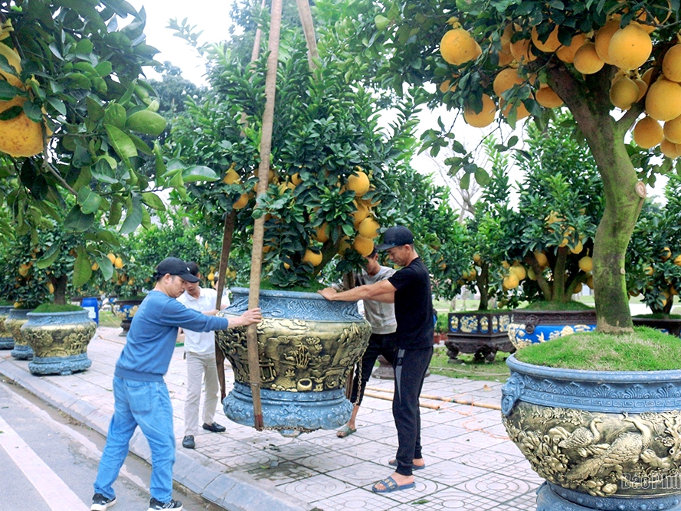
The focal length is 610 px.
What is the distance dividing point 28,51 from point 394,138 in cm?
289

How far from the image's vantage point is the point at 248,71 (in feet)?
14.5

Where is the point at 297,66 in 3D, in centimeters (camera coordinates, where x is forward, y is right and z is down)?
(452, -32, -140)

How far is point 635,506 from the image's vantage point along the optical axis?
2.91 m

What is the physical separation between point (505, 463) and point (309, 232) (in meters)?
2.50

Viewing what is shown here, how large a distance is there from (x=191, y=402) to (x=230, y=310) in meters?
1.79

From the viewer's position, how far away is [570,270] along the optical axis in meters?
8.69

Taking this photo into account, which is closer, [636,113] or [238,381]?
[636,113]

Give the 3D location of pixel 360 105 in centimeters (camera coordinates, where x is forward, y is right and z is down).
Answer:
(439, 14, -108)

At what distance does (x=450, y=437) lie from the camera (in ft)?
19.2

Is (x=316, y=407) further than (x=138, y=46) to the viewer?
Yes

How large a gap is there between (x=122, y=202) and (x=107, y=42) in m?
0.59

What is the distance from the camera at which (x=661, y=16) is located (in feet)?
8.64

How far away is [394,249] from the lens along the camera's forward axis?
175 inches

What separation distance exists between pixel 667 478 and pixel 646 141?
173 cm

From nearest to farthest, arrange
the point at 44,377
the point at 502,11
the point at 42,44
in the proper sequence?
the point at 42,44
the point at 502,11
the point at 44,377

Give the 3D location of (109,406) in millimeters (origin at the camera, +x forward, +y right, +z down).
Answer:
(7762, -2924, 1907)

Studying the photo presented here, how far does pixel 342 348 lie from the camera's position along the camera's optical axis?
13.6 feet

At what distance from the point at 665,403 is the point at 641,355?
24 cm

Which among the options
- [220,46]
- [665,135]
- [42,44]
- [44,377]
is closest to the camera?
[42,44]

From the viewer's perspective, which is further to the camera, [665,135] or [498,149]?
[498,149]

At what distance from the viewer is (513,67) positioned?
3.30m

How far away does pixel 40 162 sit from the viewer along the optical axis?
2517mm
